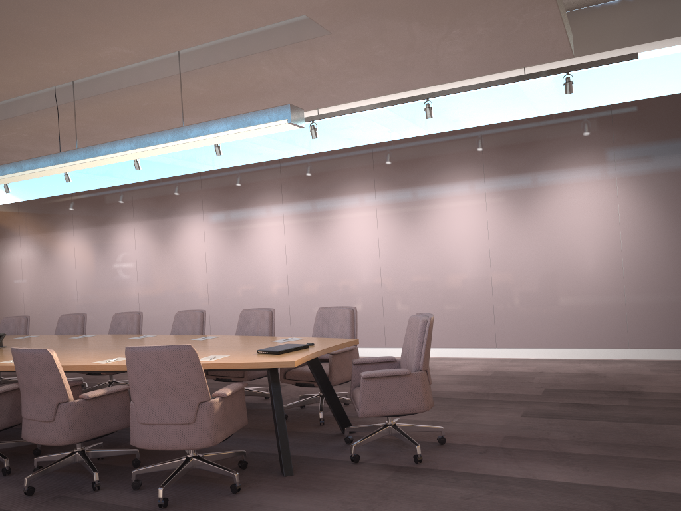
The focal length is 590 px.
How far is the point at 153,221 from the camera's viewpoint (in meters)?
10.3

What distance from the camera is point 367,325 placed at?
8501 mm

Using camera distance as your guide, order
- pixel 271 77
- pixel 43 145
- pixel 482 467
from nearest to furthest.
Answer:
1. pixel 482 467
2. pixel 271 77
3. pixel 43 145

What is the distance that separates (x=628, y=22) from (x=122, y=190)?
27.3ft

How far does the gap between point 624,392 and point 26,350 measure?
4973mm

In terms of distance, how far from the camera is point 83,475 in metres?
4.14

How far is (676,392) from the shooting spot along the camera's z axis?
5305mm

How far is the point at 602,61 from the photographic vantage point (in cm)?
590

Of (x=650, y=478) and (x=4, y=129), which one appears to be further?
(x=4, y=129)

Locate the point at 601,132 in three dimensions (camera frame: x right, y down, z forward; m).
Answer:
(3.14, -1.48, 7.09)

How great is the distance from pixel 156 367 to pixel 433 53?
3.41 metres

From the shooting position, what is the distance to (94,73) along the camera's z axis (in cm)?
496

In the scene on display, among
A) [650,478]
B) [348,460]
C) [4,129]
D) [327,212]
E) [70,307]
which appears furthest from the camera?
[70,307]

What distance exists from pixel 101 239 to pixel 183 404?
822cm

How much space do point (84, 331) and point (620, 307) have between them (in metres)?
6.55

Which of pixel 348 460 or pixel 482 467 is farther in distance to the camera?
pixel 348 460

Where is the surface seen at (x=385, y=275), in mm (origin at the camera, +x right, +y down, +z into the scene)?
(636, 278, 8362)

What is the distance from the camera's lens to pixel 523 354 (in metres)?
7.54

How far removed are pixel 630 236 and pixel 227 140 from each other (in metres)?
4.94

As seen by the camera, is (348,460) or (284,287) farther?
(284,287)

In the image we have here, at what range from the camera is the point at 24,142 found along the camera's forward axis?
718cm

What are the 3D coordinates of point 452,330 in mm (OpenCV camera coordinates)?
(1509, 1008, 7943)

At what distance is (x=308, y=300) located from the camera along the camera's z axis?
8922 millimetres
